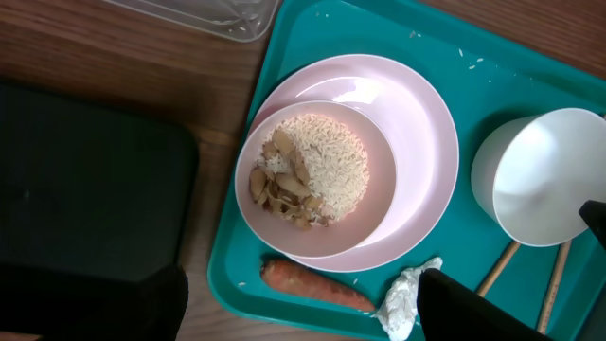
In the camera frame (x right, y down, z forward), what are the coordinates of the carrot if the origin is placed at the point where the gripper's fingertips meet? Use mm.
=> (-13, 56, 170)
